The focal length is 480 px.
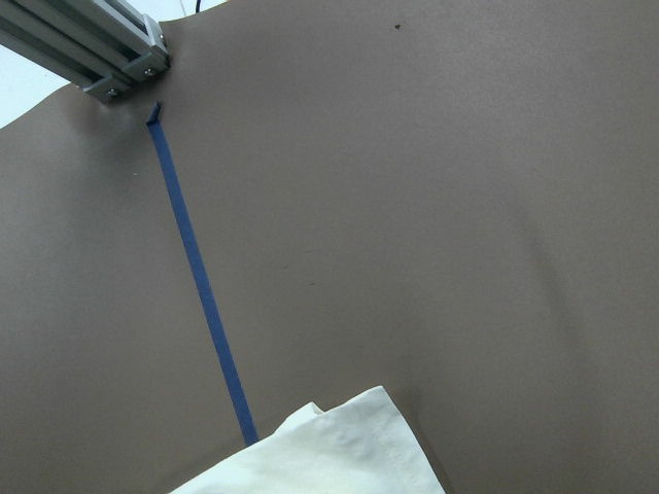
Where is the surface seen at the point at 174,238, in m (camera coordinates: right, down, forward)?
(-0.112, -0.005, 0.341)

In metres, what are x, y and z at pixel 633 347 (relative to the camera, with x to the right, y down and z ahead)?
(0.165, 0.056, 0.259)

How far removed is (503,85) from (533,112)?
25 millimetres

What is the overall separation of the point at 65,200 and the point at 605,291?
1.244 feet

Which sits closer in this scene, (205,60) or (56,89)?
(205,60)

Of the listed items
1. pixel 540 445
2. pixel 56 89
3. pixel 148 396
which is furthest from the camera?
pixel 56 89

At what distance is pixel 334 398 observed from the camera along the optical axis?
301mm

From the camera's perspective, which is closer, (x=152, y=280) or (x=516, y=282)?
(x=516, y=282)

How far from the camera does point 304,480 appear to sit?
0.968 ft

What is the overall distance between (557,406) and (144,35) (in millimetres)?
348

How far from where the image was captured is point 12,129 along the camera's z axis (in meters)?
0.389

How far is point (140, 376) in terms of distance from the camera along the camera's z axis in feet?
1.109

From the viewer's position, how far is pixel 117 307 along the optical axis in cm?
34.8

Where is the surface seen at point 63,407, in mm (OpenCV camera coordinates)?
(-198, 120, 352)

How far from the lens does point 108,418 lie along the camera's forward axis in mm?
341

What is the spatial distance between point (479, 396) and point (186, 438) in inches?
7.68

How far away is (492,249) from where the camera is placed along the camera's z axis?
28.4cm

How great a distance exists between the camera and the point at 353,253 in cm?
30.6

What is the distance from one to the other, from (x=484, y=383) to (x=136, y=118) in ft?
1.000

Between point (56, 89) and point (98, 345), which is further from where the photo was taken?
point (56, 89)

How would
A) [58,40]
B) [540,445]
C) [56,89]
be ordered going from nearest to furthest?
[540,445]
[58,40]
[56,89]

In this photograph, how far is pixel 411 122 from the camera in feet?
0.996

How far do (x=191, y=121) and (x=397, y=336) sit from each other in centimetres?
21.0
